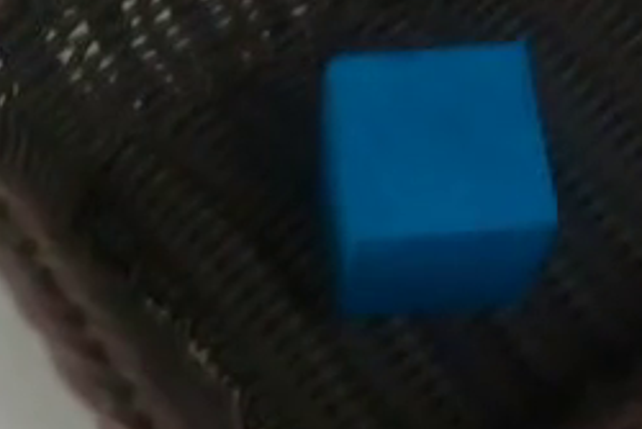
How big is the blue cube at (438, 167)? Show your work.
Real size ≈ 6.7 cm
Edges: (430, 51), (449, 312)
Size in the image = √((449 - 430)² + (312 - 51)²) = 262 px
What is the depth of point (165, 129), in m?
0.428
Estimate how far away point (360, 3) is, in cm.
44.8
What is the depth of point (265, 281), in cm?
41.1
